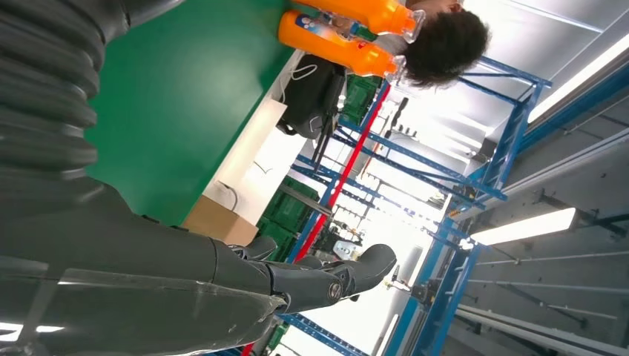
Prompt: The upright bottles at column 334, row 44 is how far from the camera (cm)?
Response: 63.6cm.

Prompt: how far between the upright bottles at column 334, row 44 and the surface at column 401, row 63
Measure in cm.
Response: 14.1cm.

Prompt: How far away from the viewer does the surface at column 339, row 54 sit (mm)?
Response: 641mm.

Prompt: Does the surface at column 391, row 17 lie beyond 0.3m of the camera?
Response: Yes.

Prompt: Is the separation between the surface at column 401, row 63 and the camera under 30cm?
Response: No.

